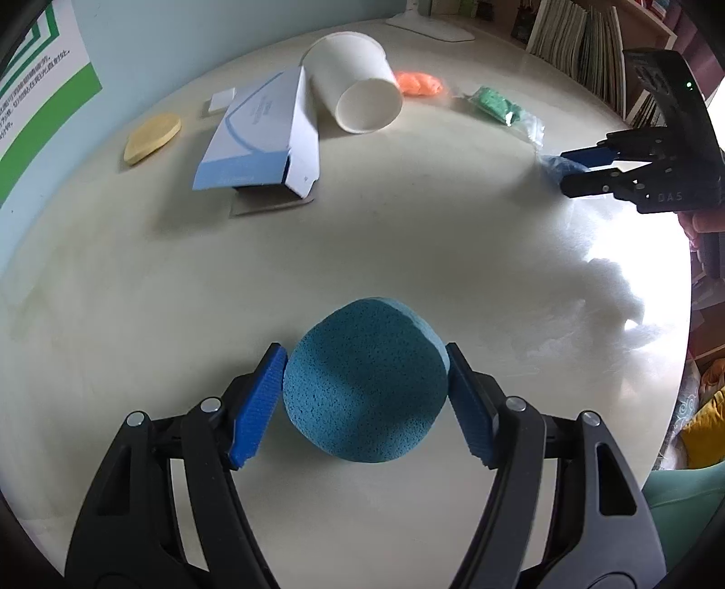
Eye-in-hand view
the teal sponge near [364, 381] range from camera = 90 millimeters
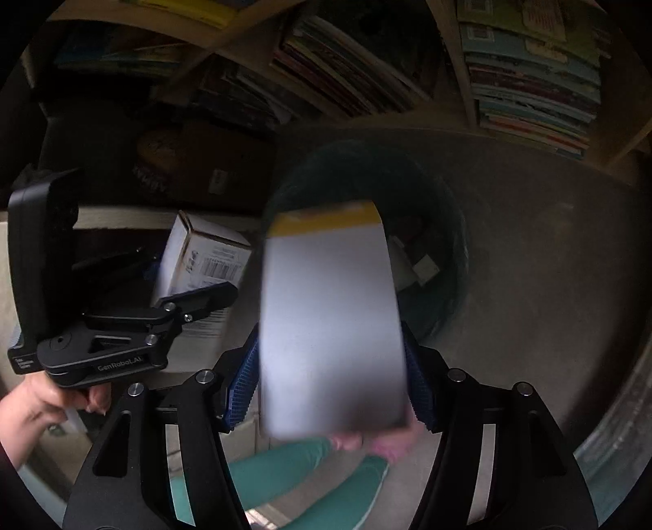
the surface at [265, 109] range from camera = 528 millimeters
